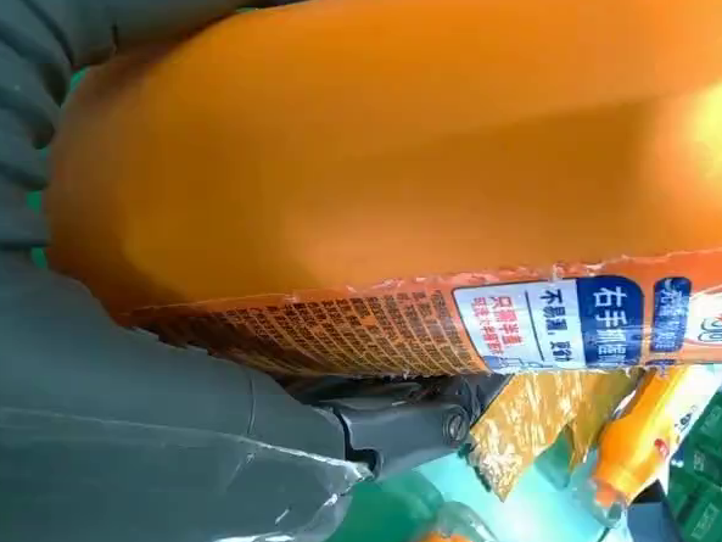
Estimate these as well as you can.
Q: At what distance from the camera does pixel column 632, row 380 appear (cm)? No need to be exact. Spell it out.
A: Fifty-eight centimetres.
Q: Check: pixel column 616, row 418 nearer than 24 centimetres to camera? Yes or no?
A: No.
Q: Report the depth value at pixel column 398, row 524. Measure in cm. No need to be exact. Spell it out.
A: Thirty-nine centimetres.
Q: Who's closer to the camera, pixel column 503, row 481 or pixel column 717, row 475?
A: Pixel column 503, row 481.
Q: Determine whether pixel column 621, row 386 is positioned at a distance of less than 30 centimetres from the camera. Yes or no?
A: No.
